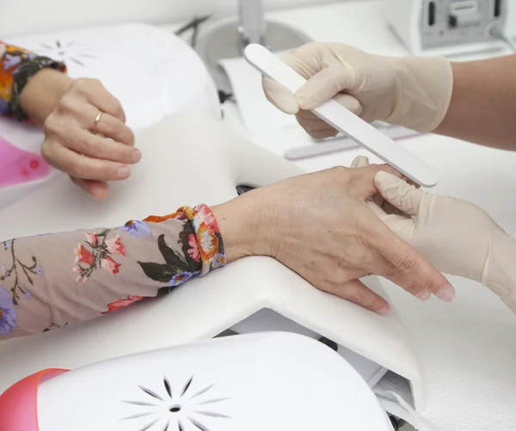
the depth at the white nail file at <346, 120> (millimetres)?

I'd say 638mm.

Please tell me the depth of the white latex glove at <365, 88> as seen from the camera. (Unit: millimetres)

About 693mm from the camera.

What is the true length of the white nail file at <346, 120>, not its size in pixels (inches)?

I'd put the white nail file at <346, 120> at 6.7in.

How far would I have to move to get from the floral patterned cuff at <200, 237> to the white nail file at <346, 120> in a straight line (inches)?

It comes to 5.5in.

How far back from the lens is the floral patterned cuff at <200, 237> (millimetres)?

Looks like 617mm.

